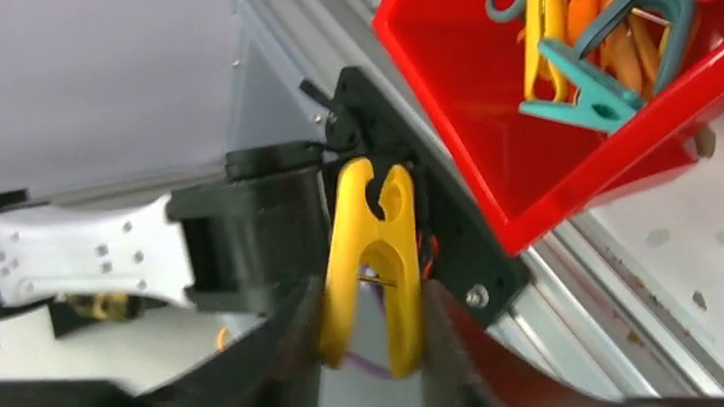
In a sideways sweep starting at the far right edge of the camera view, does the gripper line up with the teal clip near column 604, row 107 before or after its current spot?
Before.
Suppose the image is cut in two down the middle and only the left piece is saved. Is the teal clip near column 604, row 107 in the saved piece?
No.
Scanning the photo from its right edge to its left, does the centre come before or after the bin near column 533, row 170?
After.
